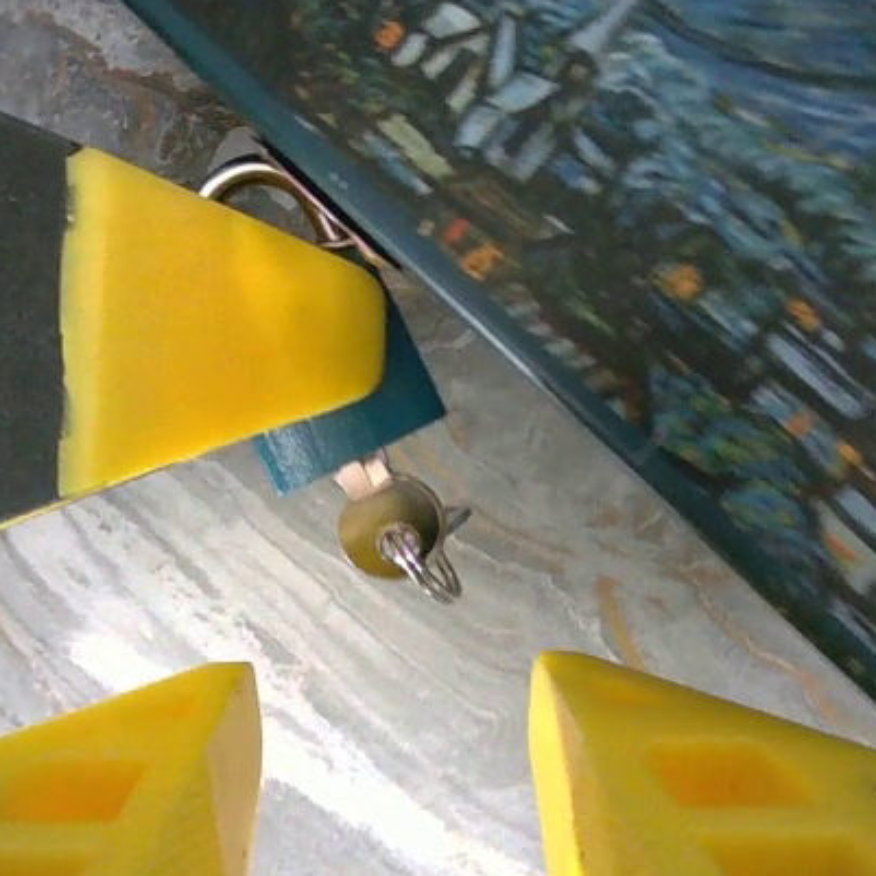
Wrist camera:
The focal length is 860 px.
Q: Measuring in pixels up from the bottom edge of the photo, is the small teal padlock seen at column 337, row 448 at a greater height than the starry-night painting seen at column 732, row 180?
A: No
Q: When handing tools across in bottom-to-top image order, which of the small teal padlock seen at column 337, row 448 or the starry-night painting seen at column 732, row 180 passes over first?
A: The small teal padlock
